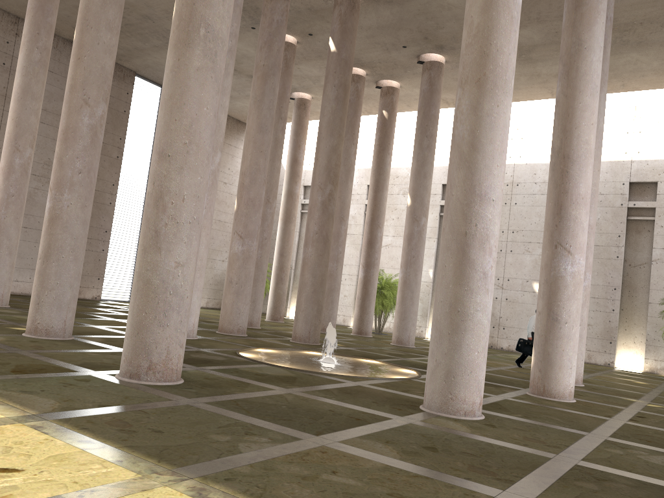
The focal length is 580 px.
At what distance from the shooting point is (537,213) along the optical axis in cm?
2473

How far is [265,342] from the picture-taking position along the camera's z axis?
15202mm

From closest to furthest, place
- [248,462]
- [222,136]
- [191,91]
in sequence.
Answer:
[248,462], [191,91], [222,136]

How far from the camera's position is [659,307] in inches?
856

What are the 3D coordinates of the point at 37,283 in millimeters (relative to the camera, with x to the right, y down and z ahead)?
(-5437, 640, 10609)

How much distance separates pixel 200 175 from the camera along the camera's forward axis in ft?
25.5

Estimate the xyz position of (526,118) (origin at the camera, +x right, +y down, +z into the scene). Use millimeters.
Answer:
(8638, -5783, 25577)

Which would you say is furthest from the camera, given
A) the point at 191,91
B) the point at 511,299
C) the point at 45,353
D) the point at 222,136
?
the point at 511,299

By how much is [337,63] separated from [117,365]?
11.4m

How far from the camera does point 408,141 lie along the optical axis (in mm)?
28766

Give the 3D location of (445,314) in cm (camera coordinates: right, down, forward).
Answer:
(154, 90, 785)

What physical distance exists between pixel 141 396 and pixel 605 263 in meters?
21.1

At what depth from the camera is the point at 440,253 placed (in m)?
8.14

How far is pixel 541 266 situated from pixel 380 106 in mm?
14254

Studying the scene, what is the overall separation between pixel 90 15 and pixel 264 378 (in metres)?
7.66

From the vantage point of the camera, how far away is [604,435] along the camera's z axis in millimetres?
7655

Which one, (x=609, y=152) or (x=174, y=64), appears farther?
(x=609, y=152)

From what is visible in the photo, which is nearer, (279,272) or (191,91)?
(191,91)

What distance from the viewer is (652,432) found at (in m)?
8.38

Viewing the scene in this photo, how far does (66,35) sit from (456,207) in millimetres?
21187

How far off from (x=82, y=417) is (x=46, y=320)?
19.6ft

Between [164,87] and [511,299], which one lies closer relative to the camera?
[164,87]

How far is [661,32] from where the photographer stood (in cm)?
1738
